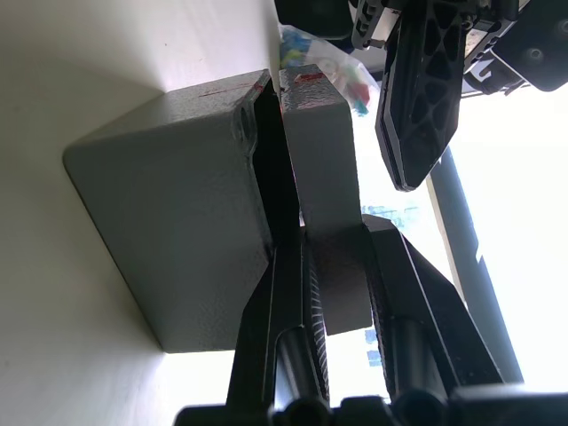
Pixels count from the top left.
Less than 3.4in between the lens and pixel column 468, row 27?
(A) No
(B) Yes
(A) No
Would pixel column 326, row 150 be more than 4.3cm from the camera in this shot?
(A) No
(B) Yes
(B) Yes
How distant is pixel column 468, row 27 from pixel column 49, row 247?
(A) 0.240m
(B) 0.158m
(B) 0.158m
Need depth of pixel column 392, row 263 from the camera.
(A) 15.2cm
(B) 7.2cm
(B) 7.2cm
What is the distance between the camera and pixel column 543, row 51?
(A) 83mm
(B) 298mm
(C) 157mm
(C) 157mm
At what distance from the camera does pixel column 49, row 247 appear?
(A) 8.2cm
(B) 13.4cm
(A) 8.2cm
